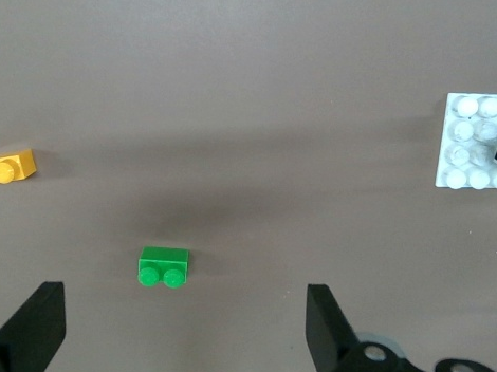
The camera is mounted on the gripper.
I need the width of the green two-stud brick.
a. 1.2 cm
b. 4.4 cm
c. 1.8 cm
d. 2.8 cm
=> b
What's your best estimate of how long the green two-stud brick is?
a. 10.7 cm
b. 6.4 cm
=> b
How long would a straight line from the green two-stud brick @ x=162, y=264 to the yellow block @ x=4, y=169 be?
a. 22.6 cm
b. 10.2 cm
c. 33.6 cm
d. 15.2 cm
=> a
